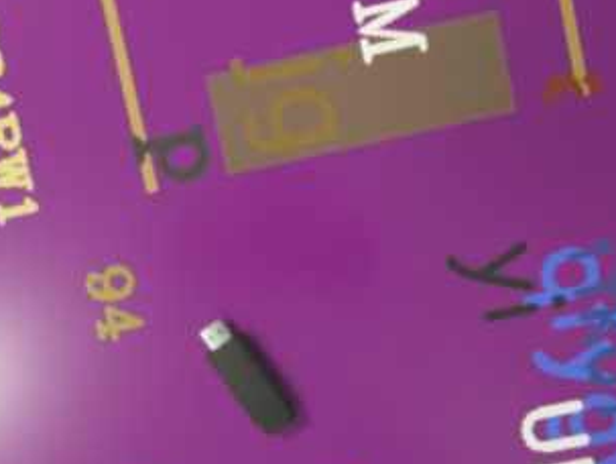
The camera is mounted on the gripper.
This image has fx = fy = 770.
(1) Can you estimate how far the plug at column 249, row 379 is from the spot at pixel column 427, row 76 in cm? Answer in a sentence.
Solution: It's about 10.9 centimetres.
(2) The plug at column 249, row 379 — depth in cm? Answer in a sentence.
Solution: It's about 24.5 centimetres away.
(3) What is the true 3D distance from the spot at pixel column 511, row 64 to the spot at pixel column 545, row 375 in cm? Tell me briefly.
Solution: Around 9.9 centimetres.
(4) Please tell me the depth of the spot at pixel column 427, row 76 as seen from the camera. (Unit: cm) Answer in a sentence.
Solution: The camera is 24.0 centimetres from the spot at pixel column 427, row 76.
